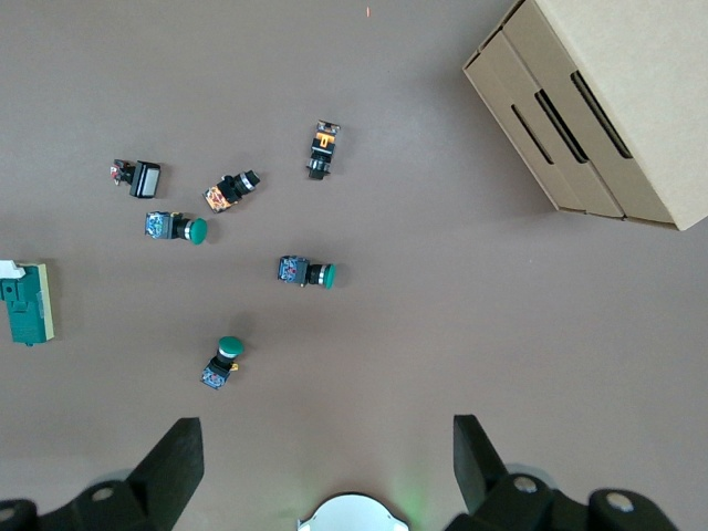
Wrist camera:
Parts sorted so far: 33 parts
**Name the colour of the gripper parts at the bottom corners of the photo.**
The gripper parts are black.

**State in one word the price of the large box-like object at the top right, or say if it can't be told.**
Unknown

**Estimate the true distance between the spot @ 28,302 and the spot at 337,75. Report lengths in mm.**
About 558 mm apart.

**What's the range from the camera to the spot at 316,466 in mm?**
706 mm from the camera.

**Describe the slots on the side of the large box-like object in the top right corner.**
It has three long, dark, narrow slots running roughly parallel to each other.

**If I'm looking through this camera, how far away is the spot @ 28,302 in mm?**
That's 626 mm.

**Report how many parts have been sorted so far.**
So far, 33 parts have been sorted.

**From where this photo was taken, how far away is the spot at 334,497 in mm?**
Maybe 715 mm.

